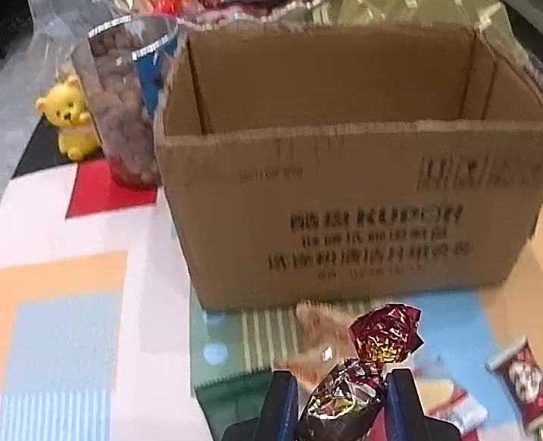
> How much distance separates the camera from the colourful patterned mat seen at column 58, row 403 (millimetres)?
296 millimetres.
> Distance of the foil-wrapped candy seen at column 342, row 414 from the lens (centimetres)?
10.2 centimetres.
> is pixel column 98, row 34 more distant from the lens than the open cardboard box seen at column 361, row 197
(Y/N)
Y.
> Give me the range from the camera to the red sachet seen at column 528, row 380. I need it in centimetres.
25.7 centimetres.
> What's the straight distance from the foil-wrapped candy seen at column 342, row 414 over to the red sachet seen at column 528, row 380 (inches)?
8.8 inches.
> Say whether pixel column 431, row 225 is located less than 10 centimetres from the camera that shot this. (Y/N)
N.
